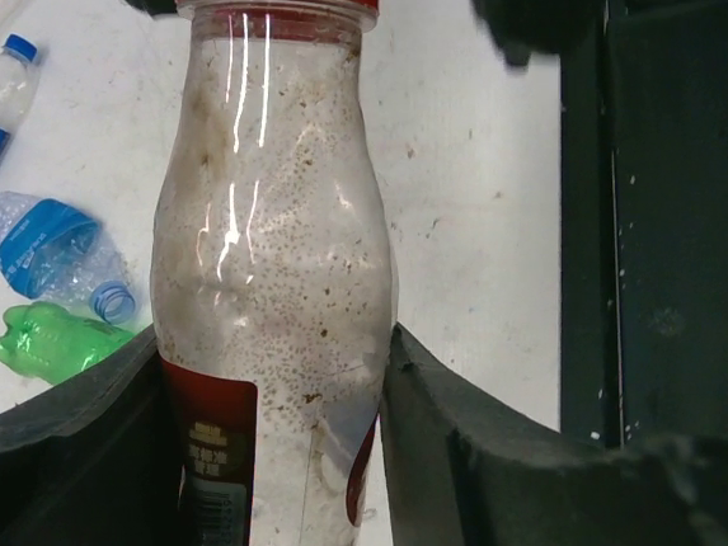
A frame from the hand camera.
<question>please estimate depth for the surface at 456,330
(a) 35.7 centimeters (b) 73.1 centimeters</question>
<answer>a</answer>
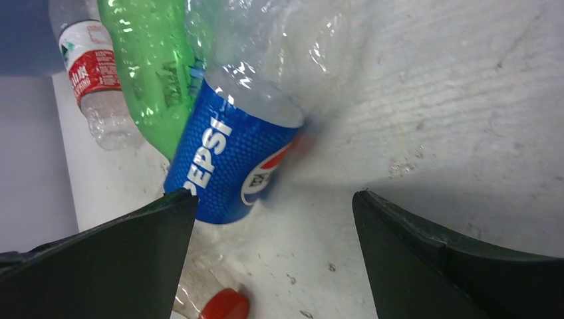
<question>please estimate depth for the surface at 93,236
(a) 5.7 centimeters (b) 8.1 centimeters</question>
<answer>b</answer>
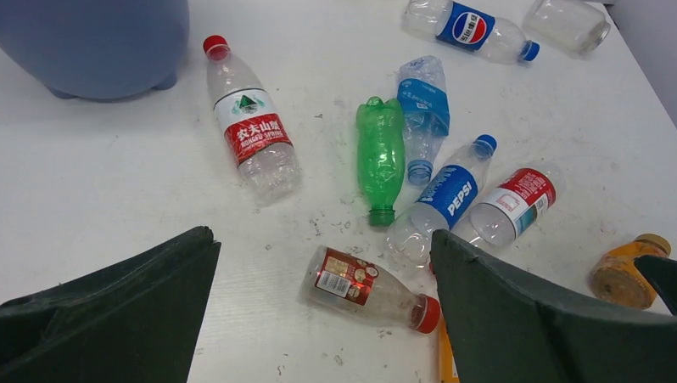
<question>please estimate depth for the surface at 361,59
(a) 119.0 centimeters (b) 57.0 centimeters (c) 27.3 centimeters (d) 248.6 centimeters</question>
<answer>b</answer>
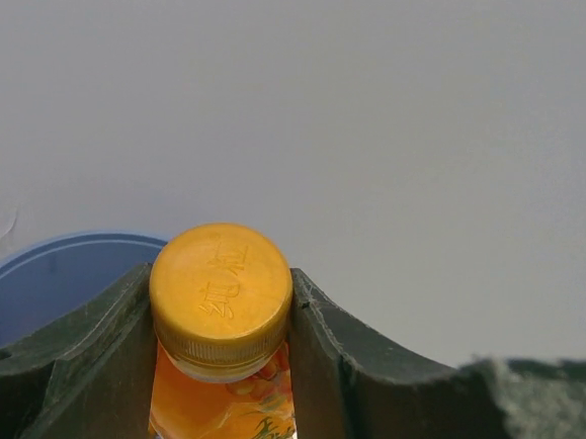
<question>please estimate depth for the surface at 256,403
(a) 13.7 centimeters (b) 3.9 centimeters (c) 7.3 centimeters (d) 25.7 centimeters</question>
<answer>a</answer>
